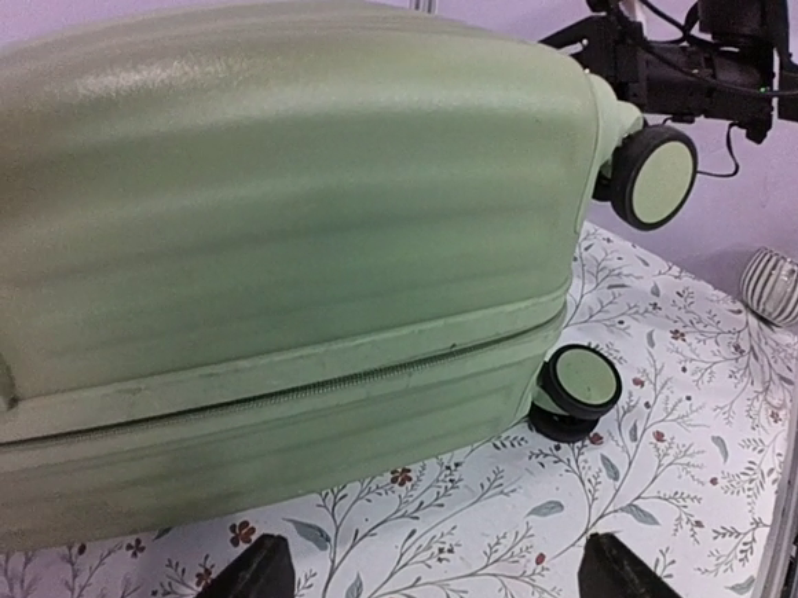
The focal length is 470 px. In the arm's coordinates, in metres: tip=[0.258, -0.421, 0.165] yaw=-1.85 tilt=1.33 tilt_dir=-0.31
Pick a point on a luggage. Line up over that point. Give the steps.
Luggage: at (292, 220)
Where the gripper would land: below the picture
Offset right in the picture ≈ -0.048 m
Offset up in the picture ≈ 0.085 m
Picture right, in the arm's axes = (cos(yaw), sin(yaw)) = (cos(-1.85), sin(-1.85)) = (-0.276, -0.961)
Picture up, in the arm's axes = (-sin(yaw), cos(yaw)) = (0.961, -0.276)
Move = offset right · picture right + offset up · picture up = -0.048 · (-0.276, -0.961) + 0.085 · (0.961, -0.276) = (0.095, 0.023) m
New position = tip + move = (0.258, -0.421) + (0.095, 0.023) = (0.353, -0.398) m
Distance to move = √(0.095² + 0.023²) = 0.098 m
Lined up already (within 0.02 m)? 0.098 ≥ 0.02, so no
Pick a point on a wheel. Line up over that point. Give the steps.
Wheel: at (655, 161)
Where the gripper would land: below the picture
Offset right in the picture ≈ 0.096 m
Offset up in the picture ≈ 0.158 m
Picture right, in the arm's axes = (cos(yaw), sin(yaw)) = (cos(-1.85), sin(-1.85)) = (-0.276, -0.961)
Picture up, in the arm's axes = (-sin(yaw), cos(yaw)) = (0.961, -0.276)
Move = offset right · picture right + offset up · picture up = 0.096 · (-0.276, -0.961) + 0.158 · (0.961, -0.276) = (0.125, -0.136) m
New position = tip + move = (0.258, -0.421) + (0.125, -0.136) = (0.383, -0.557) m
Distance to move = √(0.125² + (-0.136)²) = 0.185 m
Lined up already (within 0.02 m)? 0.185 ≥ 0.02, so no
